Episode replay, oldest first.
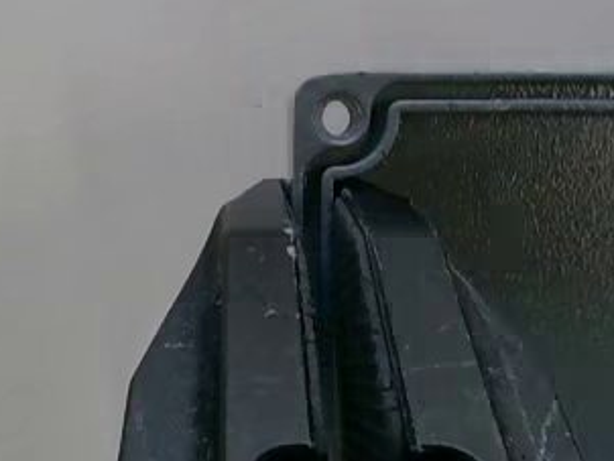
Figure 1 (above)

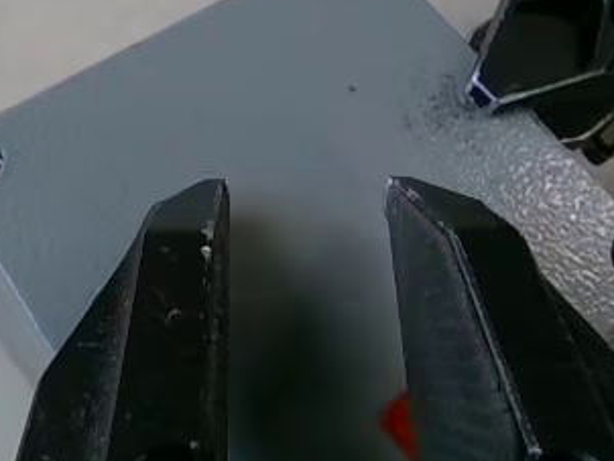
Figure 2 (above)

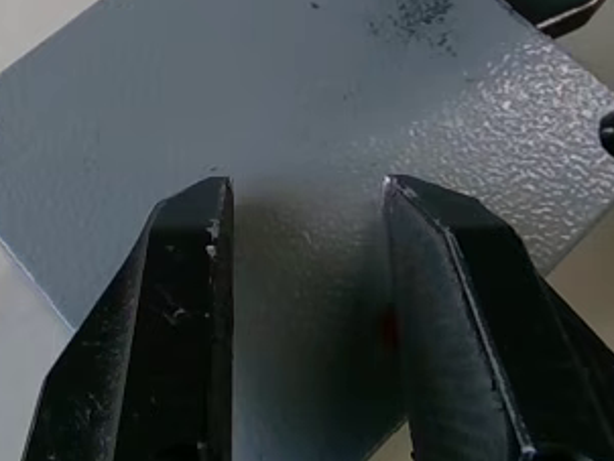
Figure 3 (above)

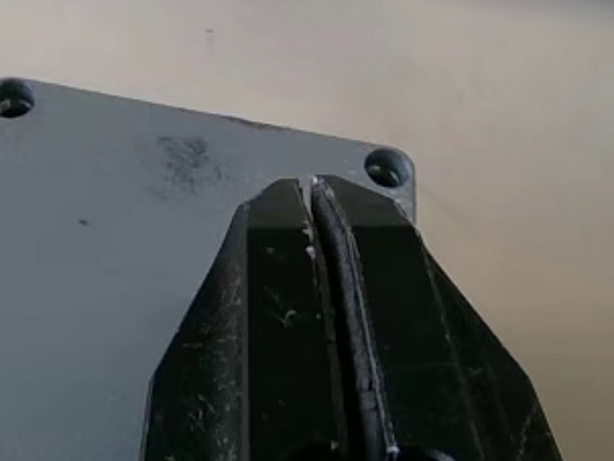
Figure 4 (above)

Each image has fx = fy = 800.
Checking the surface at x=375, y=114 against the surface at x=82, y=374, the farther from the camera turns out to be the surface at x=375, y=114.
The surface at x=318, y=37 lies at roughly twenty-two centimetres from the camera.
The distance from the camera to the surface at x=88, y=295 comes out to eleven centimetres.
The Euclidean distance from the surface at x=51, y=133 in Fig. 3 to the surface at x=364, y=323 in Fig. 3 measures five centimetres.
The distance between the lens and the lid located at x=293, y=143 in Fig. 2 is twelve centimetres.
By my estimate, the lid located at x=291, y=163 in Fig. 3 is eleven centimetres from the camera.
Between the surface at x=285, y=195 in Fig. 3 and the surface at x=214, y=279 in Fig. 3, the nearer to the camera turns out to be the surface at x=214, y=279 in Fig. 3.
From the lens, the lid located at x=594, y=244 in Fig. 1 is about eleven centimetres away.
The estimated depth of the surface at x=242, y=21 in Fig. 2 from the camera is twelve centimetres.
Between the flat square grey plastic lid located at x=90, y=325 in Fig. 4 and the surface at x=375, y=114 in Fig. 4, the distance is twelve centimetres.
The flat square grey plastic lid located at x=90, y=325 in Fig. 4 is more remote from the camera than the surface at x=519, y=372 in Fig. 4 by four centimetres.
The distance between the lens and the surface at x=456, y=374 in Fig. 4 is seven centimetres.
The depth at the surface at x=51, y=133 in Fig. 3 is eleven centimetres.
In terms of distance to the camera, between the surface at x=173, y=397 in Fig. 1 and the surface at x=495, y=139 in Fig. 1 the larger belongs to the surface at x=495, y=139 in Fig. 1.
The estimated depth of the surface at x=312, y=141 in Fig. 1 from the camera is nine centimetres.
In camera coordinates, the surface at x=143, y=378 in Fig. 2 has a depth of six centimetres.
